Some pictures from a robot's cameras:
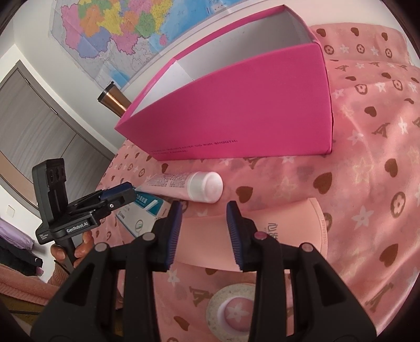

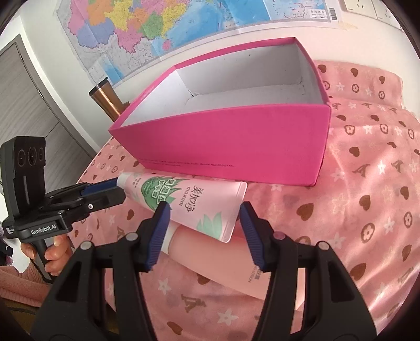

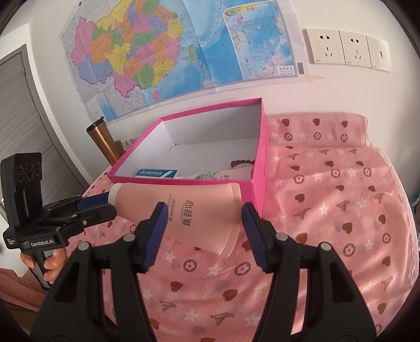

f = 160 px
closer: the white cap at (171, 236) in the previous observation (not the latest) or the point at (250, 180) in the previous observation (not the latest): the white cap at (171, 236) in the previous observation (not the latest)
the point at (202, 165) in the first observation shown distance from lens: 22cm
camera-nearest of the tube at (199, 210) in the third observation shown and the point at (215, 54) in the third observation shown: the tube at (199, 210) in the third observation shown
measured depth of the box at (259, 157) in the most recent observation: 19cm
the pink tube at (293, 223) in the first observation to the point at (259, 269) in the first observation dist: 5cm
